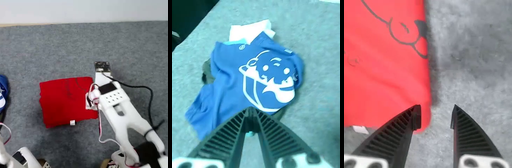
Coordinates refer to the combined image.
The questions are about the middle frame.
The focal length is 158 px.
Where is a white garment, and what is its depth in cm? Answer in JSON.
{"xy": [248, 30], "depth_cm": 40.8}
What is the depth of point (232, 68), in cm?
32.4
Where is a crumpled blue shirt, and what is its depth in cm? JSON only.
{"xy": [238, 77], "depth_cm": 30.7}
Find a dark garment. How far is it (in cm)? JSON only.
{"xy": [207, 73], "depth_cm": 35.8}
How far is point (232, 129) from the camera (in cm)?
10.0
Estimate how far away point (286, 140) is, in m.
0.09
